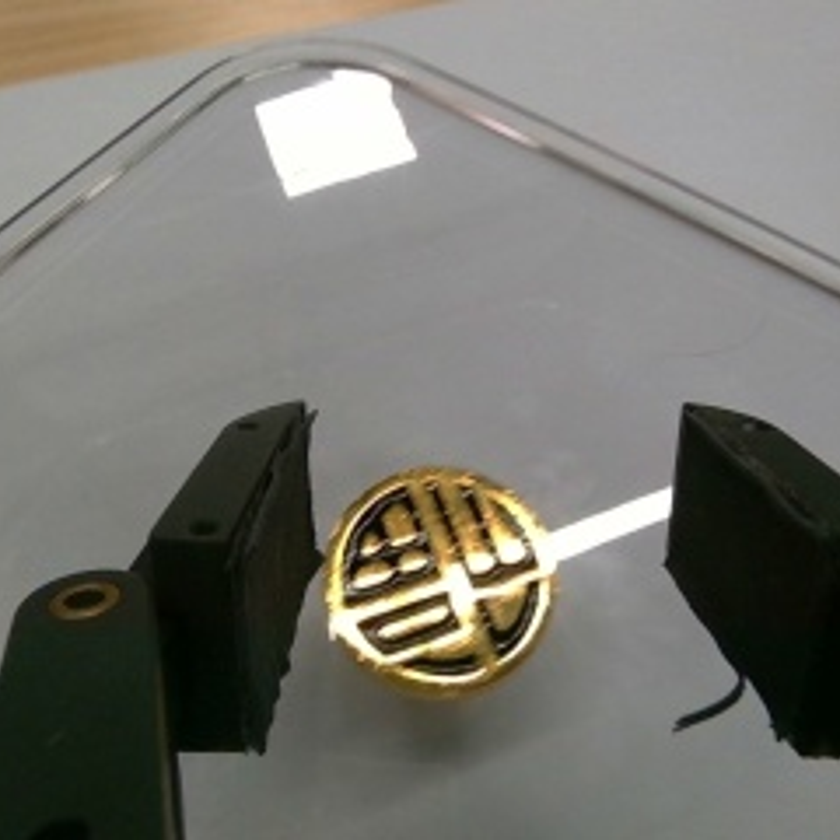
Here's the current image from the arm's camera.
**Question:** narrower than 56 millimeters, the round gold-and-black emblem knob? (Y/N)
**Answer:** Y.

